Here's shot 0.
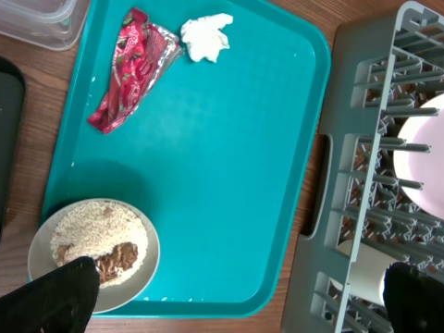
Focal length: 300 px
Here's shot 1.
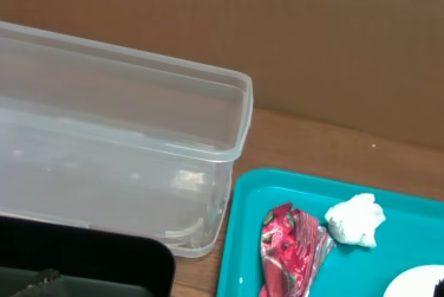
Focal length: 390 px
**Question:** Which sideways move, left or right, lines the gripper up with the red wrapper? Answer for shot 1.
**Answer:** right

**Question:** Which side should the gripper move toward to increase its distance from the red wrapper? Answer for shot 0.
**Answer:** right

